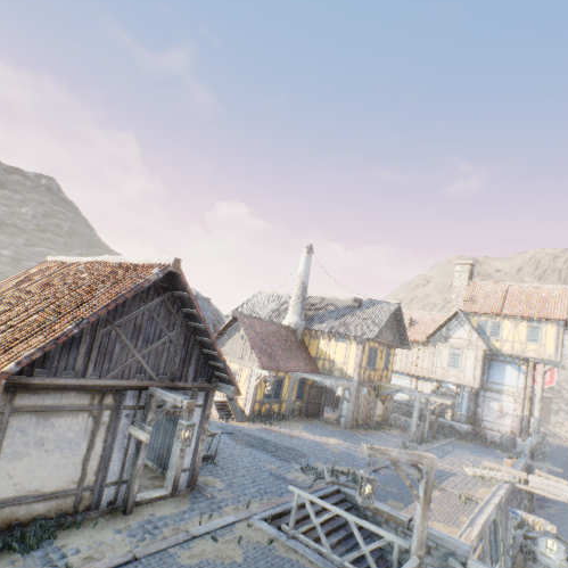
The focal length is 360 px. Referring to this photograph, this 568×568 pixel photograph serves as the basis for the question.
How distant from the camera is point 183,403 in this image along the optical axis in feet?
25.9

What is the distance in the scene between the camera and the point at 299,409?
947 inches

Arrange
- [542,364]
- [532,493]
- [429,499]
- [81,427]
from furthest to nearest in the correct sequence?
[542,364] > [532,493] > [81,427] > [429,499]

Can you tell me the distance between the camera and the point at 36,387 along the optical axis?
273 inches

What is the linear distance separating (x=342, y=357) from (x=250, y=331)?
6.84 meters

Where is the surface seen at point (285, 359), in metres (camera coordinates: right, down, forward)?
(0.03, 4.88, 23.01)

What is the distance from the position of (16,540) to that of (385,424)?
2450cm

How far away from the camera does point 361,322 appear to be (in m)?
24.9

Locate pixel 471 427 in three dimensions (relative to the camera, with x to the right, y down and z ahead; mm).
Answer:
(14739, 11442, 28890)

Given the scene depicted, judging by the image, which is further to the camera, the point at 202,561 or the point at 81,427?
the point at 81,427

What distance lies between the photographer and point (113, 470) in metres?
8.26

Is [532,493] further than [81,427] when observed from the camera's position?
Yes

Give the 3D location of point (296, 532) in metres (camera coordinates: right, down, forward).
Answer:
(0.29, 6.01, 8.60)

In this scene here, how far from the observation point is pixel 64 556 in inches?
256

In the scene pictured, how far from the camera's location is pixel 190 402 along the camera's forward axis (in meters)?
7.92

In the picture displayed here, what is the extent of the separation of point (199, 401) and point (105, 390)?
9.47 ft

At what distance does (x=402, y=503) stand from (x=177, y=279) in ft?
35.8

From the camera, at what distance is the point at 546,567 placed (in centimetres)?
1480

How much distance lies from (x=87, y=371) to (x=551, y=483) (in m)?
22.2

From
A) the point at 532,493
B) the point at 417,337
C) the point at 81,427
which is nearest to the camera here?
the point at 81,427

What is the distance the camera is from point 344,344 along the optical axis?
24.7 meters

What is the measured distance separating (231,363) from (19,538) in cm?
1513

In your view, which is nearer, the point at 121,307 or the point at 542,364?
the point at 121,307
